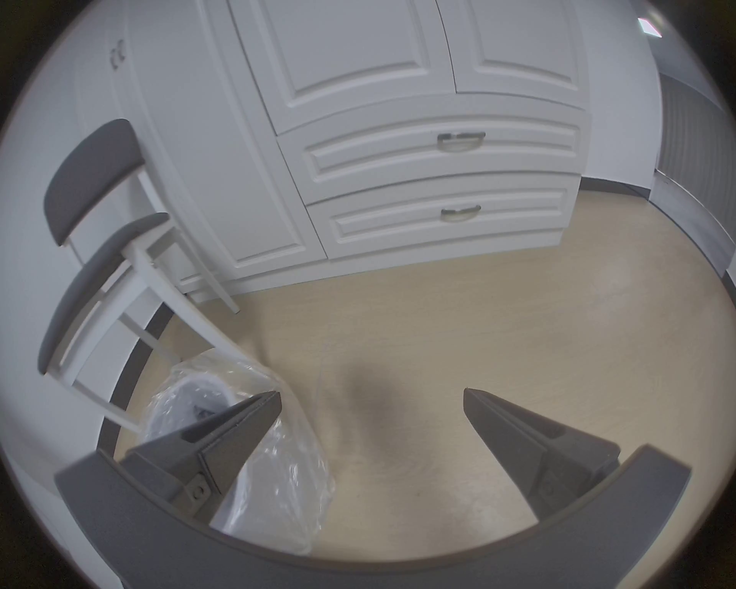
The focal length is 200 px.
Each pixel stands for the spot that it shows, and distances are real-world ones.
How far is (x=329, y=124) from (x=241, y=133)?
215 mm

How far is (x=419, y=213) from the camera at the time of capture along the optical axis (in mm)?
488

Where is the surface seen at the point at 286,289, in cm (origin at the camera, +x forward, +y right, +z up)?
(69.8, -29.9, 1.7)

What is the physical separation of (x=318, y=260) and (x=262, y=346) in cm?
31.9

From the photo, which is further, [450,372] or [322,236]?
[322,236]

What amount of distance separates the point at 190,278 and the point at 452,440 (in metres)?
1.05

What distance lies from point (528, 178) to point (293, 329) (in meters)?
0.77

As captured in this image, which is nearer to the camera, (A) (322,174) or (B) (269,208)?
(A) (322,174)

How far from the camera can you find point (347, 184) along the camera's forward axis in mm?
439

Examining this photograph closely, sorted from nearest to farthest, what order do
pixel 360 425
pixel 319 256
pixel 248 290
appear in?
pixel 360 425 < pixel 319 256 < pixel 248 290

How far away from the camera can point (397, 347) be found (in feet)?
1.45

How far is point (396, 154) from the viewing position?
0.38 m

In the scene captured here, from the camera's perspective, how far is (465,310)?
0.46 metres

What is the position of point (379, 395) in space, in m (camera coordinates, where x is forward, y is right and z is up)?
(0.376, 0.024, -0.205)

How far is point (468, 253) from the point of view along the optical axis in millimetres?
583

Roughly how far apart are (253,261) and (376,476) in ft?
2.26

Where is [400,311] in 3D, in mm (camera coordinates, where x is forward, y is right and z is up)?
(510, 85, -44)

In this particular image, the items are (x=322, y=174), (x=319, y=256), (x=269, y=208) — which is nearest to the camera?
(x=322, y=174)

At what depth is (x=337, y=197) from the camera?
46.7 cm

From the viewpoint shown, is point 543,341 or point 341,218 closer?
point 543,341

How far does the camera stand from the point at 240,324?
629mm

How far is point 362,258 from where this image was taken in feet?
2.02

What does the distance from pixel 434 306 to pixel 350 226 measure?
0.31 meters
